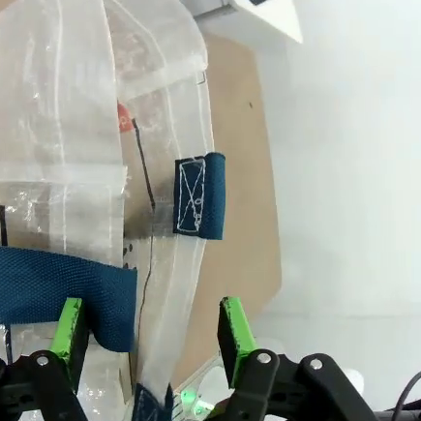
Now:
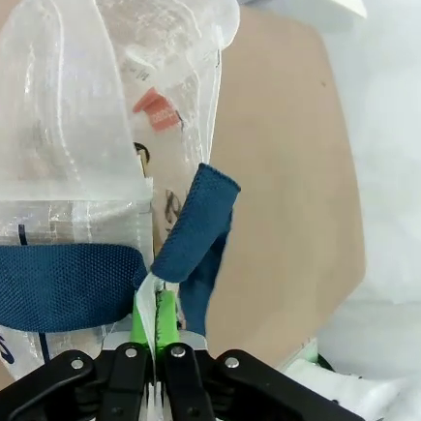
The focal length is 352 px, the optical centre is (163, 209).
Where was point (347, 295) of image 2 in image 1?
[263, 304]
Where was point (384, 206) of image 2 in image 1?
[302, 223]
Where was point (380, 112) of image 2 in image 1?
[305, 134]
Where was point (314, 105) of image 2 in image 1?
[240, 122]
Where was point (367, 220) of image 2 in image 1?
[284, 235]
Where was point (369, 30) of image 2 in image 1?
[302, 55]
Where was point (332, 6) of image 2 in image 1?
[269, 29]
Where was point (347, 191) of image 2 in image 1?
[267, 205]
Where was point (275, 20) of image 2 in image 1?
[213, 40]
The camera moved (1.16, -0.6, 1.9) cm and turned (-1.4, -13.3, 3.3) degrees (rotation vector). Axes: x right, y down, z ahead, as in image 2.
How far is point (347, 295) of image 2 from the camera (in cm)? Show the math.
Match in image 1: (263, 304)
Lens distortion: too large to triangulate
Depth by eye ≈ 67.4 cm
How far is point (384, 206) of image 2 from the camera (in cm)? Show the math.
Match in image 1: (302, 223)
Lens distortion: too large to triangulate
Depth by eye ≈ 123.2 cm
